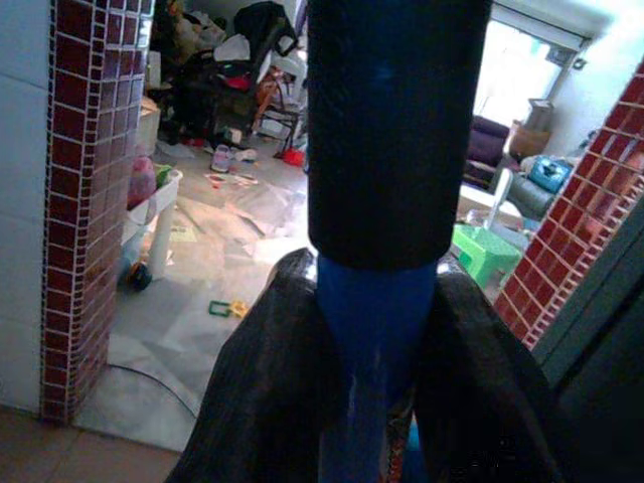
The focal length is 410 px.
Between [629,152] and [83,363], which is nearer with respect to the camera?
[629,152]

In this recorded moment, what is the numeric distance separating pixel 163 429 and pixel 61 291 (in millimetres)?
445

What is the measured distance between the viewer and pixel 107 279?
900 millimetres

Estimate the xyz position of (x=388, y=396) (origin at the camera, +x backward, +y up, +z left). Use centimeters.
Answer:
(-7.4, -2.9, -1.2)

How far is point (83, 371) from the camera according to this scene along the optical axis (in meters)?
0.912

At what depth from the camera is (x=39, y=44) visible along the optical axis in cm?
57.2

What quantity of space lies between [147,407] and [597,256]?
105.3 cm

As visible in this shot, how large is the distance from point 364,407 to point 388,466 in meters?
0.019

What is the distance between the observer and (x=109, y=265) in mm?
882

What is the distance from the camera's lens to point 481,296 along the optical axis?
0.073 meters

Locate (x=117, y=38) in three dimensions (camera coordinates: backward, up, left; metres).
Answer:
(-0.627, 0.303, 0.312)

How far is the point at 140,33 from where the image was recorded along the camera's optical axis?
0.707m

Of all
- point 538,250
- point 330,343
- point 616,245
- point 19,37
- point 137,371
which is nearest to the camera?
point 330,343

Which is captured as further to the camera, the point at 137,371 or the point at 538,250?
the point at 137,371

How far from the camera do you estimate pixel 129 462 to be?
2.974ft

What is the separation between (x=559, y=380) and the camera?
853 mm

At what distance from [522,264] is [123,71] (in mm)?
896

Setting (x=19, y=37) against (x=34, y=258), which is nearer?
(x=19, y=37)

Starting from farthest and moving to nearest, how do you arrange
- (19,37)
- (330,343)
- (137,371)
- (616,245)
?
(137,371) → (616,245) → (19,37) → (330,343)

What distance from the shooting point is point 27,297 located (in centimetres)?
77.9

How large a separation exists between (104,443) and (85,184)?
613 mm

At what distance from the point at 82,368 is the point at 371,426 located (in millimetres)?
1013

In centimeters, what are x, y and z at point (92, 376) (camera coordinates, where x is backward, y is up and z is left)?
(-98.5, -33.6, 55.1)
